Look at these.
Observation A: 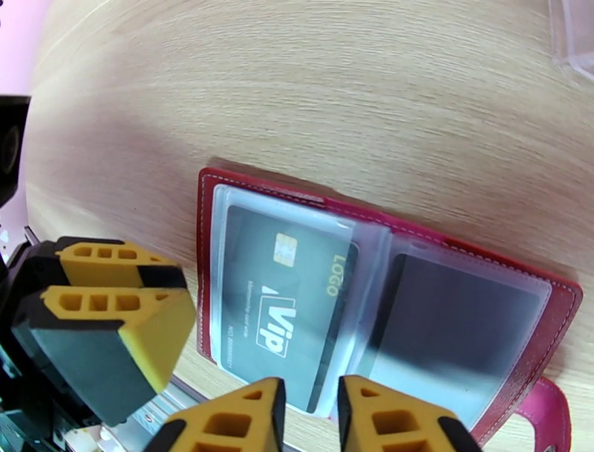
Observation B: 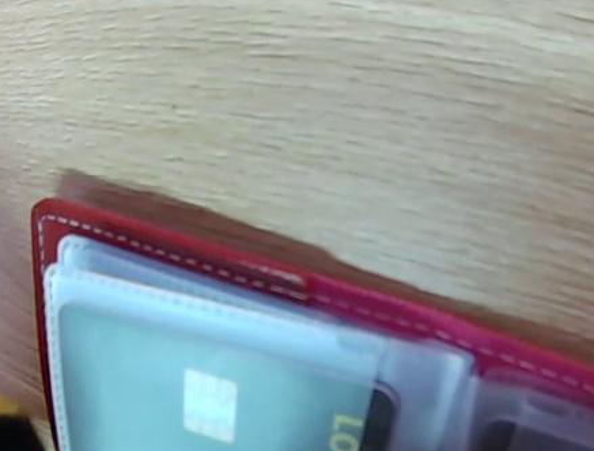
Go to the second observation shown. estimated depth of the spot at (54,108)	104 mm
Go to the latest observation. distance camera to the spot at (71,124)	102 mm
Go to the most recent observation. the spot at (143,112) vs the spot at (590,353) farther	The spot at (143,112)
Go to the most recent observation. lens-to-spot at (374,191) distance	76 mm
